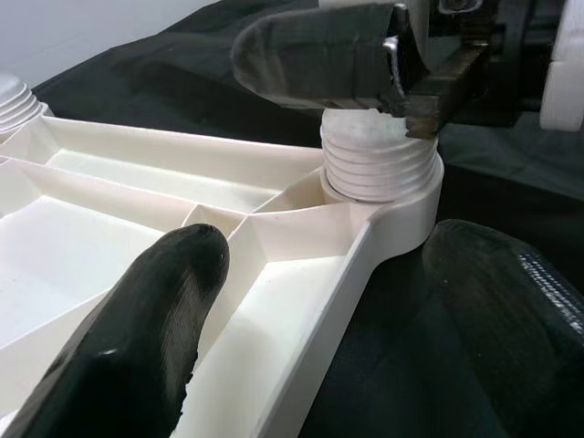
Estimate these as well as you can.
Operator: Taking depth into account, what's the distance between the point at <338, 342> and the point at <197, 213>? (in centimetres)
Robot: 8.6
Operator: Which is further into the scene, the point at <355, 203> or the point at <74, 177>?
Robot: point at <74, 177>
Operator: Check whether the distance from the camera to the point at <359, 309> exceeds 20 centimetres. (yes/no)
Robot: No
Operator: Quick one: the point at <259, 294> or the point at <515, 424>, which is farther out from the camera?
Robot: point at <259, 294>
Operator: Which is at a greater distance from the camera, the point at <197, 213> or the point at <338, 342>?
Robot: point at <197, 213>
